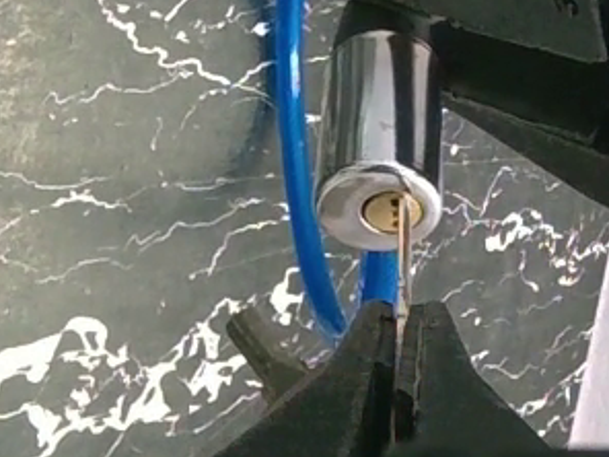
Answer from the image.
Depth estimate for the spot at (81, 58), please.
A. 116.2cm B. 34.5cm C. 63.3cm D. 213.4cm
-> B.
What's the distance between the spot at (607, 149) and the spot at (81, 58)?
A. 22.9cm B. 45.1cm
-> A.
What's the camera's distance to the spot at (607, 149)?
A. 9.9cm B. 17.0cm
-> B.
